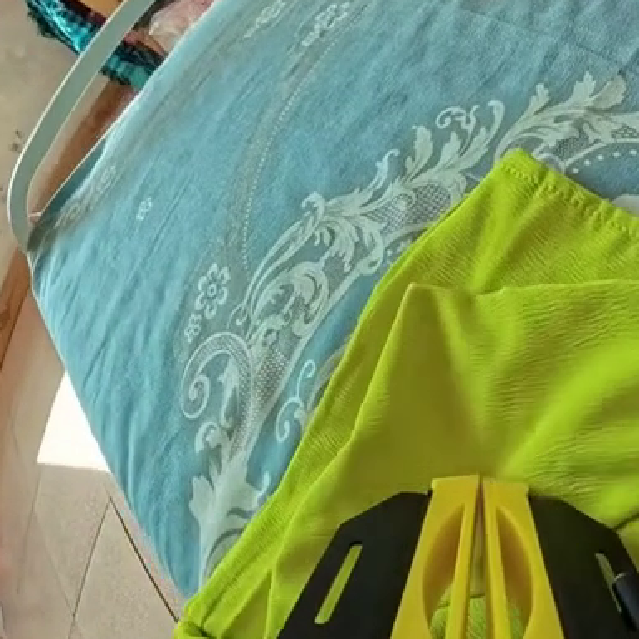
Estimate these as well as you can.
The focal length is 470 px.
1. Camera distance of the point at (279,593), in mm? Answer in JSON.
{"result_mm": 237}
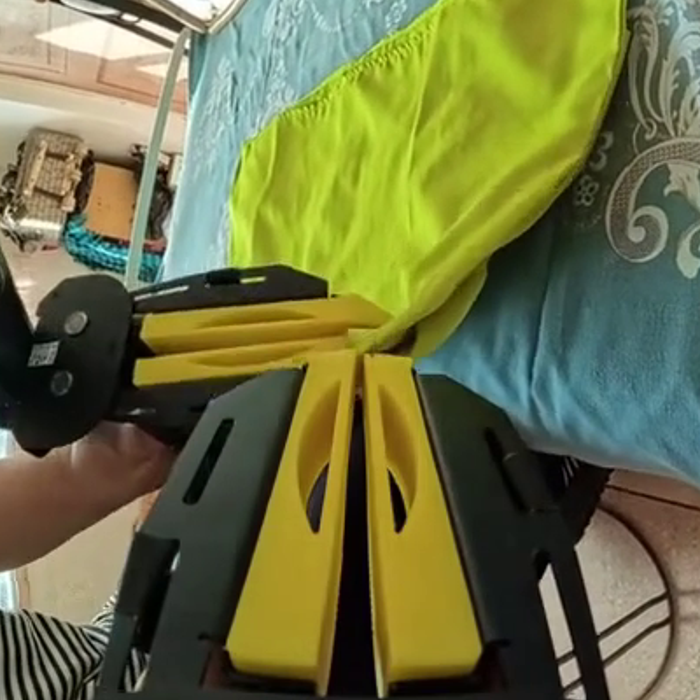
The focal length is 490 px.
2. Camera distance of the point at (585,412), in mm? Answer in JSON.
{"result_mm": 294}
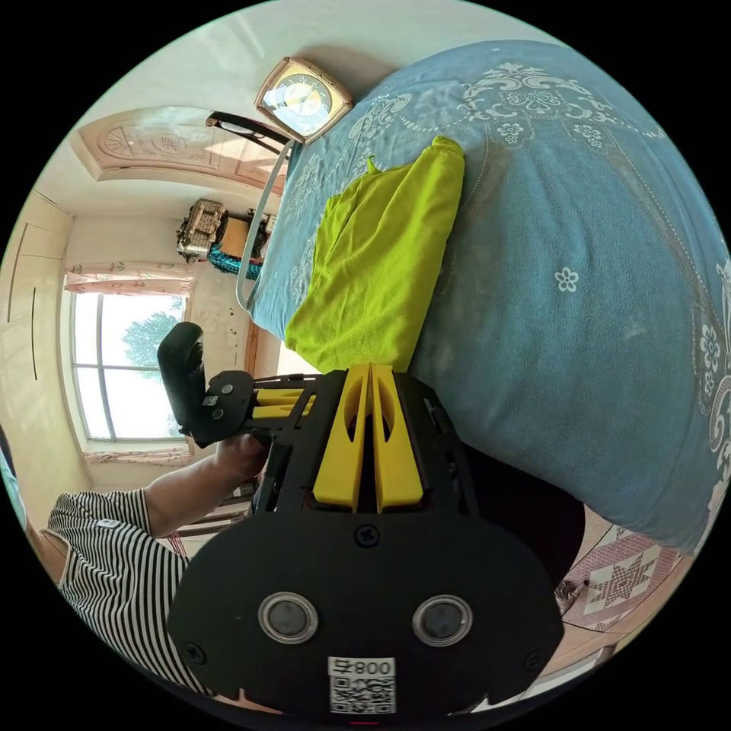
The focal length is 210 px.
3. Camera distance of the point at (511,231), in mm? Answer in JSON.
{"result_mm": 188}
